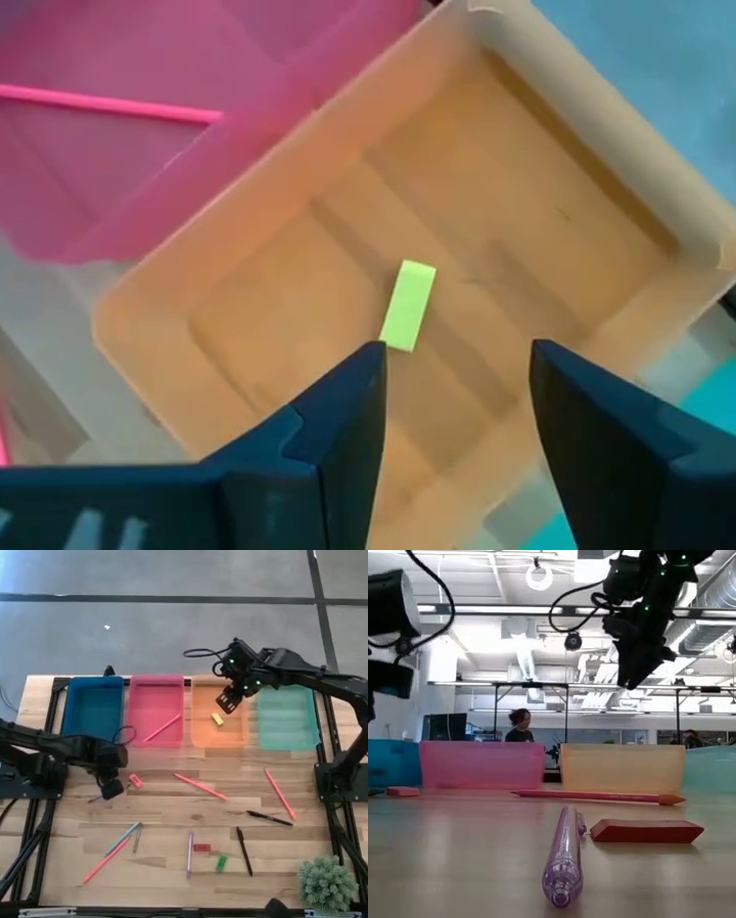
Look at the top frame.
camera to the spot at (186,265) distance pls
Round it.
Estimated at 27 cm.
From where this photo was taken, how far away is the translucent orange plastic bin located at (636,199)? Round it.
The translucent orange plastic bin located at (636,199) sits about 27 cm away.
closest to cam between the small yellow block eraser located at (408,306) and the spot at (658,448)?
The spot at (658,448) is closest.
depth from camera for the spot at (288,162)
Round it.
Around 25 cm.
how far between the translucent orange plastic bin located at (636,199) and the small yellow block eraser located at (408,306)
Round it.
14 cm
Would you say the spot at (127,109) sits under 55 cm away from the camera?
yes
